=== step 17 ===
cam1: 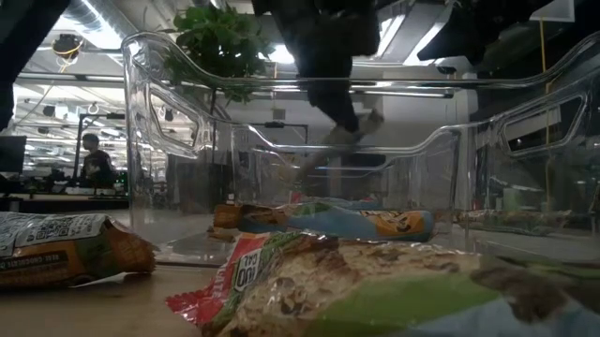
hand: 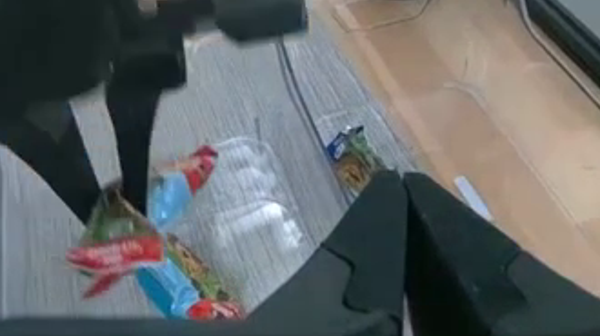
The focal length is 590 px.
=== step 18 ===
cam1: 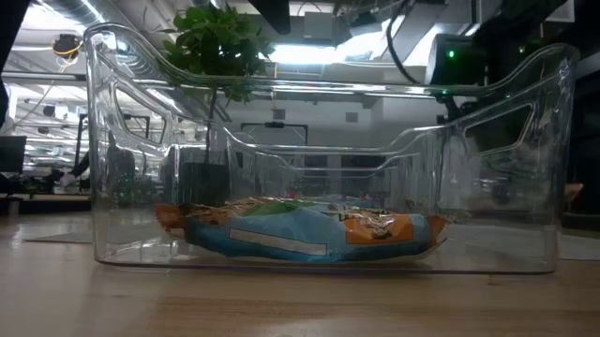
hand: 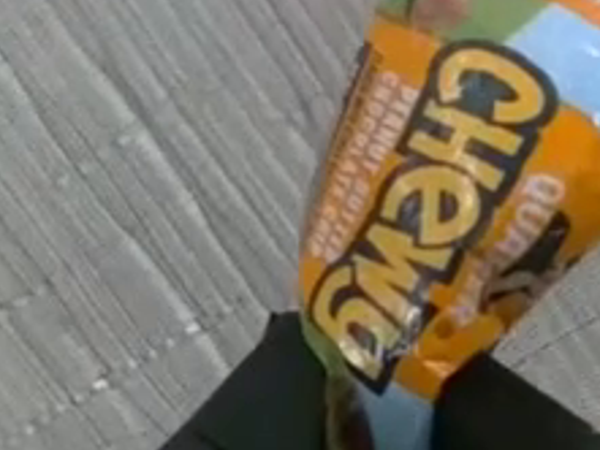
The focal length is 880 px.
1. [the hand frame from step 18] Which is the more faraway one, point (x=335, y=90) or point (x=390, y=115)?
point (x=335, y=90)
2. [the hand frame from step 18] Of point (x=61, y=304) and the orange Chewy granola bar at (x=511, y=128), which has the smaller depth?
orange Chewy granola bar at (x=511, y=128)
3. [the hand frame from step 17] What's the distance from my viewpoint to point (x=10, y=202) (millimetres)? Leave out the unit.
425
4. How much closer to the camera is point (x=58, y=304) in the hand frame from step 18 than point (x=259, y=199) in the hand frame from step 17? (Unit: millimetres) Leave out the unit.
266
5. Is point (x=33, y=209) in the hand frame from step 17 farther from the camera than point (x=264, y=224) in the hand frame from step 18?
Yes.
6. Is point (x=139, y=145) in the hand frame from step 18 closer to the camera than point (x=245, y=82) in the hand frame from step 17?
Yes.
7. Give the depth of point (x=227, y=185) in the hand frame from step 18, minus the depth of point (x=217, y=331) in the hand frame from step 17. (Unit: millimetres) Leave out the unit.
102
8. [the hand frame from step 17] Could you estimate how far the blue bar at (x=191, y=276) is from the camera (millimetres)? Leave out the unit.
356
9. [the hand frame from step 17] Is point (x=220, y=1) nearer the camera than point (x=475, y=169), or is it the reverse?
point (x=220, y=1)
